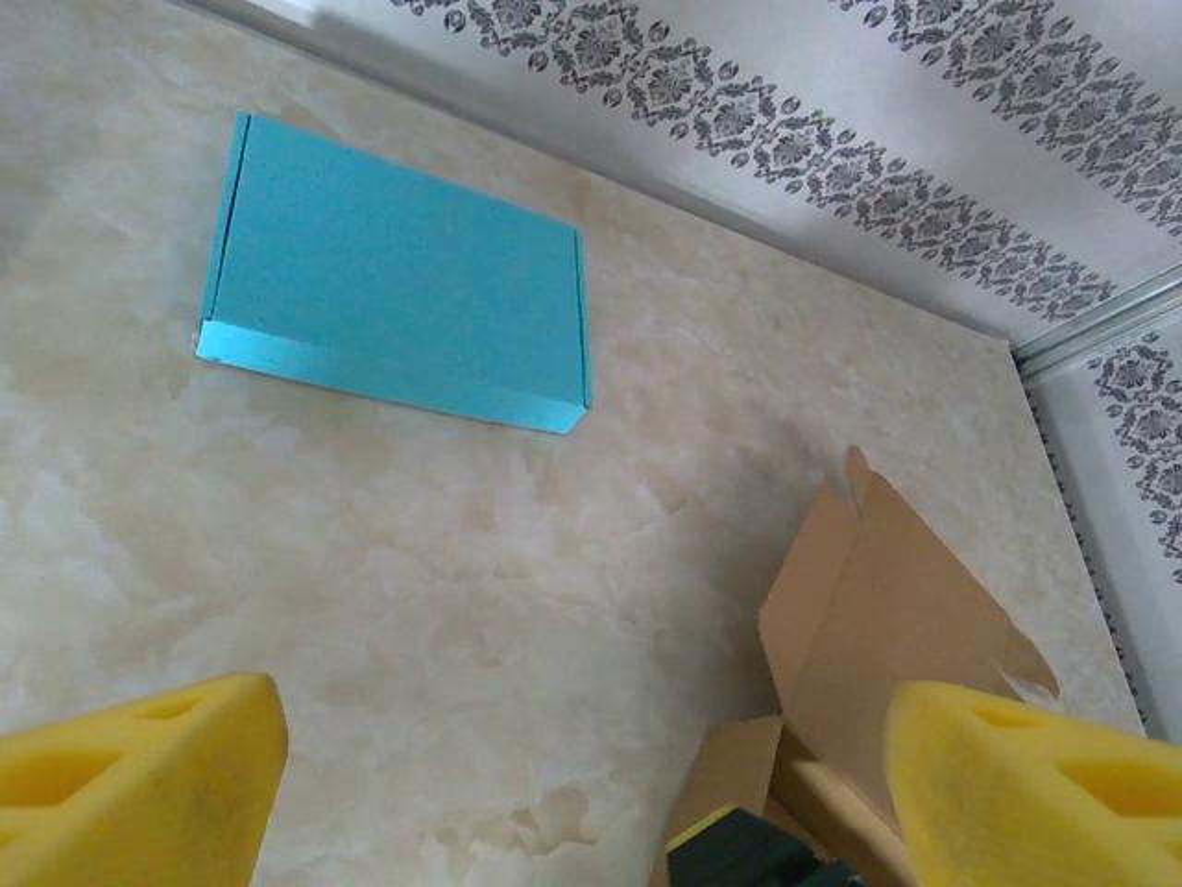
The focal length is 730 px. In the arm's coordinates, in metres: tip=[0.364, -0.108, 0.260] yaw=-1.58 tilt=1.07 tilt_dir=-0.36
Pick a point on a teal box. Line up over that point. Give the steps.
Teal box: pixel (372, 278)
Spot straight below the gripper: (241, 804)
Offset right in the image: about 0.002 m
Offset up in the image: about 0.237 m
Image right, in the arm's axes = (cos(yaw), sin(yaw)) = (cos(-1.58), sin(-1.58)) = (-0.009, -1.000)
Image up, in the arm's axes = (-sin(yaw), cos(yaw)) = (1.000, -0.009)
Move = offset right * image right + offset up * image up = 0.002 * (-0.009, -1.000) + 0.237 * (1.000, -0.009) = (0.237, -0.004) m
Goal = tip + move = (0.364, -0.108) + (0.237, -0.004) = (0.601, -0.112) m
Distance to move = sqrt(0.237^2 + (-0.004)^2) = 0.237 m
Lined up to begin with (within 0.02 m)? 0.237 >= 0.02, so no
